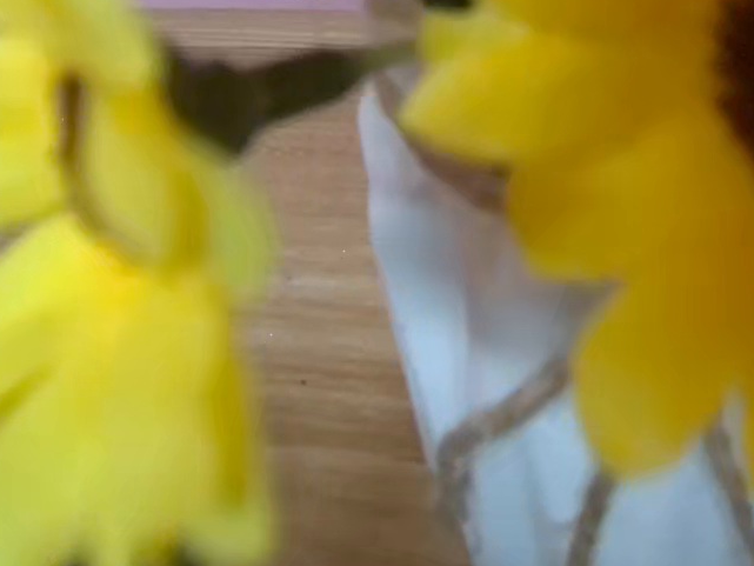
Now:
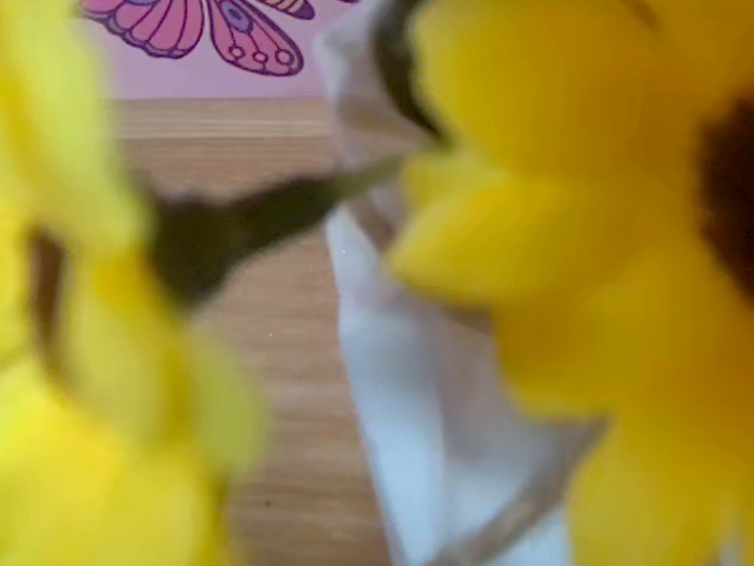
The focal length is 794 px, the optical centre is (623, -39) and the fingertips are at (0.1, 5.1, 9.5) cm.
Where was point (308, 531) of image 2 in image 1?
[339, 408]
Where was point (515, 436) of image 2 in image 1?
[533, 319]
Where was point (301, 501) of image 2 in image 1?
[332, 382]
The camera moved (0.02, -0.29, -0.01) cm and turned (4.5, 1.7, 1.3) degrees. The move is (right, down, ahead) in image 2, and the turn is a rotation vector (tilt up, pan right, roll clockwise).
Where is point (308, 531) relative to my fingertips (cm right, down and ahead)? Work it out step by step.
Same point in image 1: (339, 408)
Lens distortion: small, but non-square pixels can throw off triangulation
Depth by eye ≈ 12.2 cm
Right of the camera ≈ -4.8 cm
Down from the camera ≈ 8.2 cm
From the fingertips = (right, down, depth) - fingertips = (-4.8, 8.2, 12.2) - (0.1, 5.1, 9.5) = (-4.9, 3.1, 2.7) cm
Between the fingers? no
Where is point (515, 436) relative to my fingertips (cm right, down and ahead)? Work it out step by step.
Same point in image 1: (533, 319)
Lens distortion: small, but non-square pixels can throw off triangulation
Depth by eye ≈ 7.9 cm
Right of the camera ≈ -1.1 cm
Down from the camera ≈ 4.4 cm
From the fingertips = (right, down, depth) - fingertips = (-1.1, 4.4, 7.9) - (0.1, 5.1, 9.5) = (-1.2, -0.7, -1.6) cm
Between the fingers? maybe
